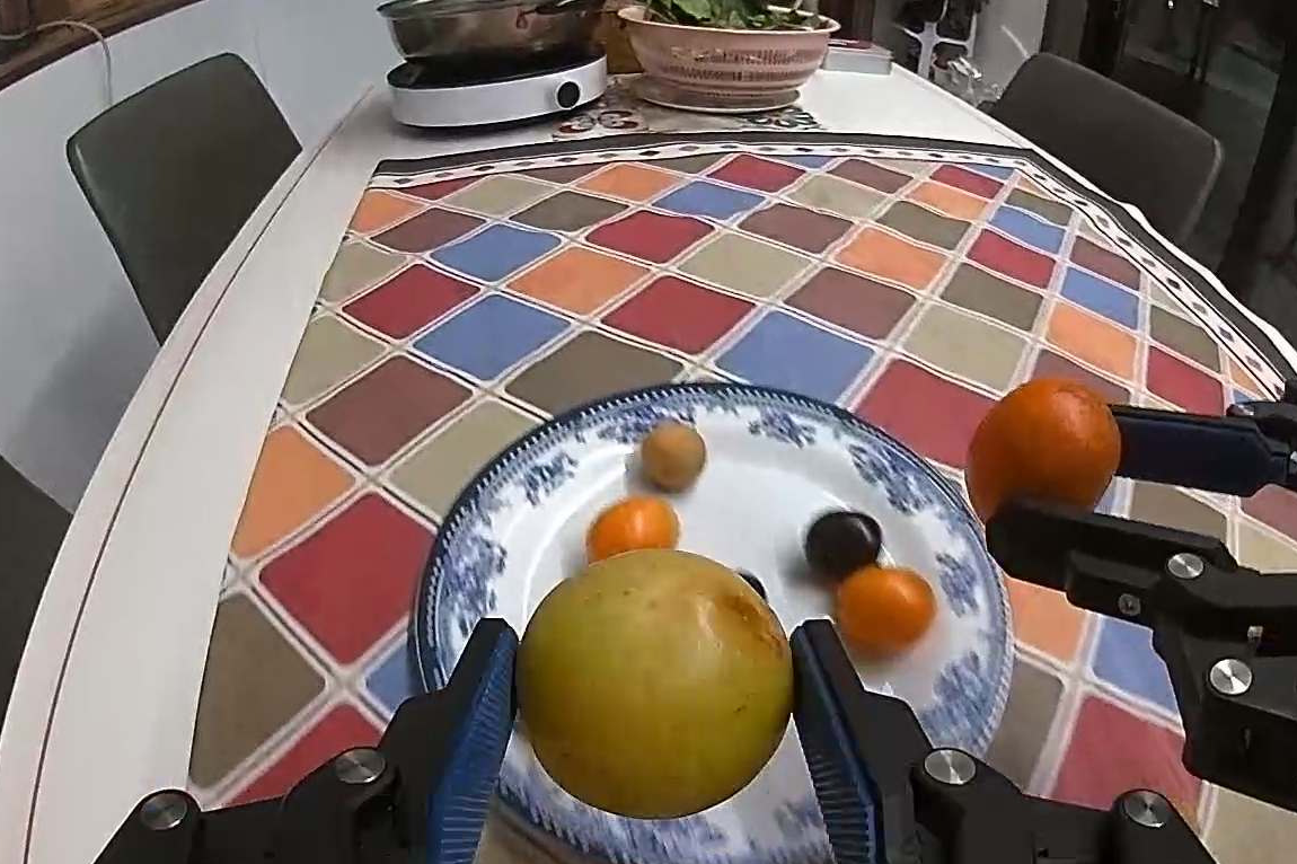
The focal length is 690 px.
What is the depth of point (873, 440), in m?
0.298
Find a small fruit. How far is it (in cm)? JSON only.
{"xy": [883, 607], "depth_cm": 22.1}
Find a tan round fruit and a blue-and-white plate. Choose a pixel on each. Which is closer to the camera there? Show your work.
Tan round fruit: pixel (651, 662), depth ≈ 10.3 cm
Blue-and-white plate: pixel (788, 459), depth ≈ 30.0 cm
Depths: 10.3 < 30.0
Closer to the camera: tan round fruit
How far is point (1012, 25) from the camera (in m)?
1.561
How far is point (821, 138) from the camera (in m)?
0.645
